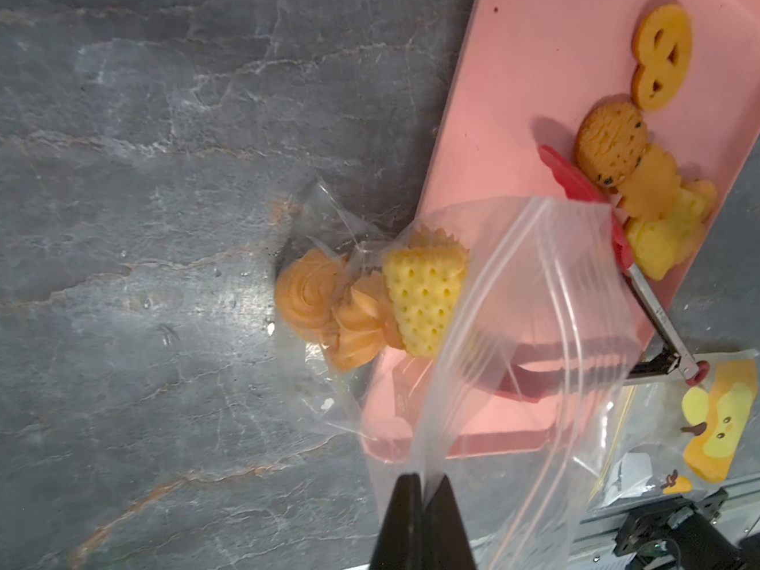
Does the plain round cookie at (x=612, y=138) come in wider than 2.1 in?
no

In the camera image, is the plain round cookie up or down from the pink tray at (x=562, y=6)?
down

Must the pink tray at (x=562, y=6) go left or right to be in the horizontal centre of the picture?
left

